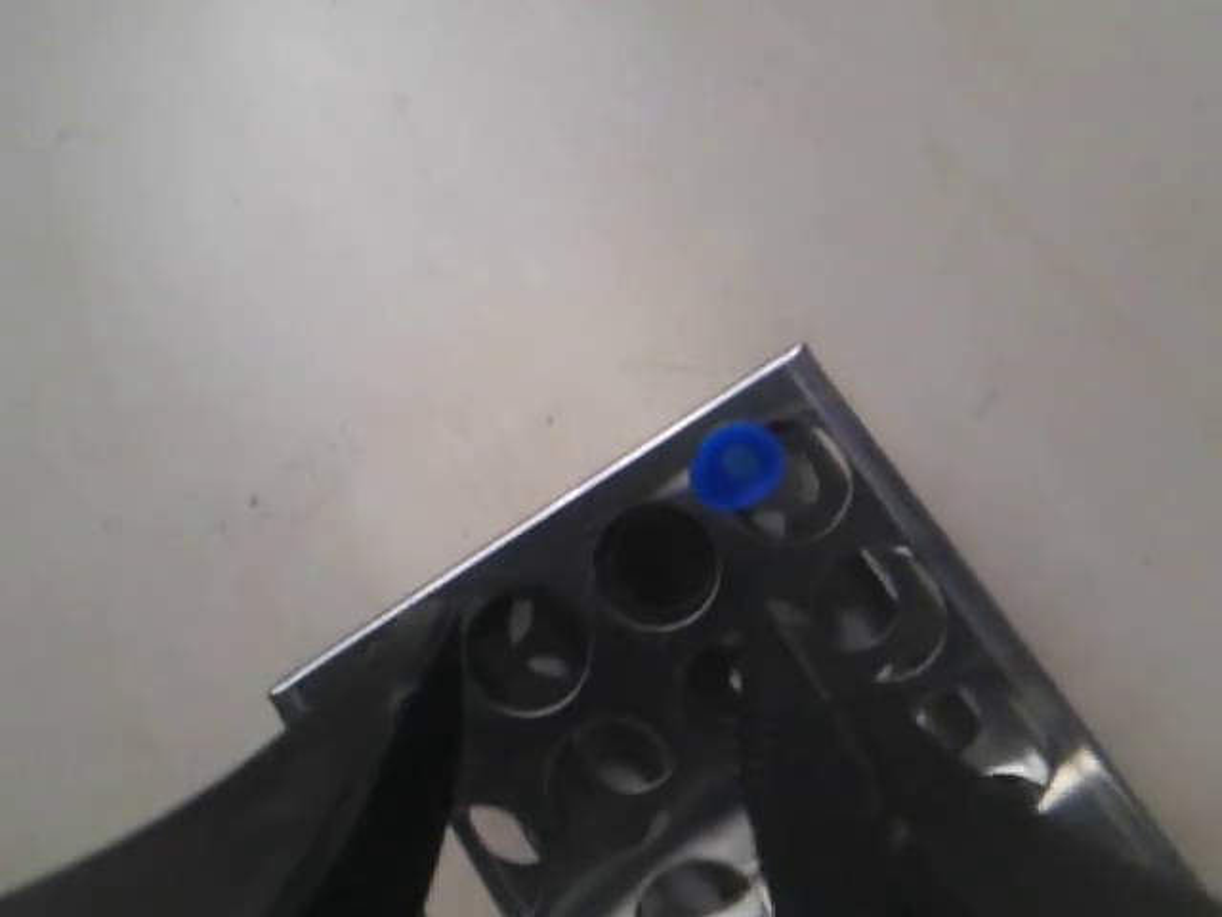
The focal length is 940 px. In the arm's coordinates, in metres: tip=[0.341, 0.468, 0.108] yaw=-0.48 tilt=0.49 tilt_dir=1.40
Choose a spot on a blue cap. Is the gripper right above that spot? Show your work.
Blue cap: at (736, 469)
Going straight down, the gripper lands at: (635, 638)
Error right in the image ≈ 0.017 m
Error up in the image ≈ 0.029 m
Image right, in the arm's axes = (cos(yaw), sin(yaw)) = (cos(-0.48), sin(-0.48)) = (0.887, -0.462)
Image up, in the arm's axes = (-sin(yaw), cos(yaw)) = (0.462, 0.887)
Move = error right × image right + error up × image up = 0.017 × (0.887, -0.462) + 0.029 × (0.462, 0.887) = (0.028, 0.018) m
Goal = tip + move = (0.341, 0.468) + (0.028, 0.018) = (0.369, 0.486) m
Length of the move = √(0.028² + 0.018²) = 0.033 m
Lined up (within 0.02 m)? 0.033 ≥ 0.02, so no
